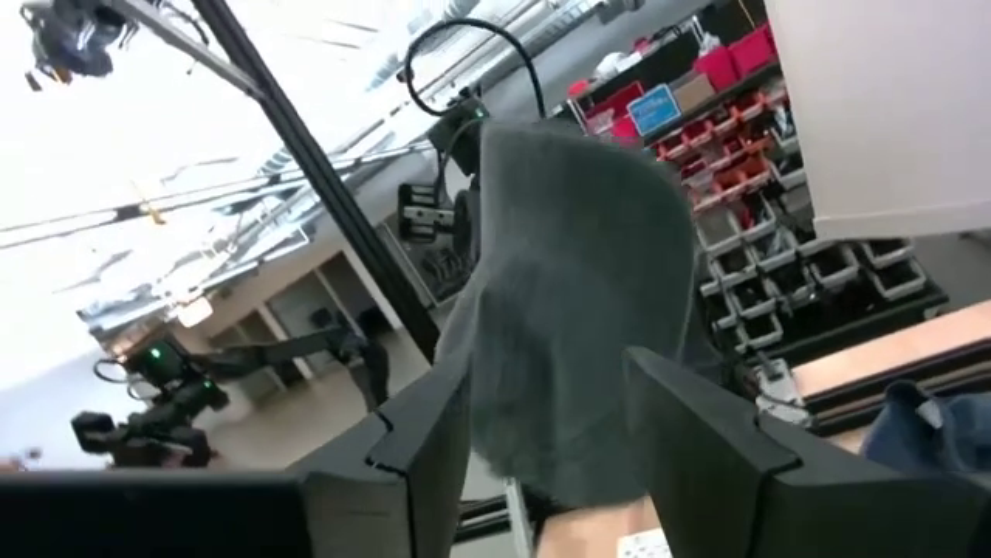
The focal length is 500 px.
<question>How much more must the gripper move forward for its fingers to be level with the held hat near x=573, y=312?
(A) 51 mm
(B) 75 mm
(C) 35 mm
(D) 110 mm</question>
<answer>C</answer>
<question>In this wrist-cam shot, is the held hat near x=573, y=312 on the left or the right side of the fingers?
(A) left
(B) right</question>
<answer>B</answer>
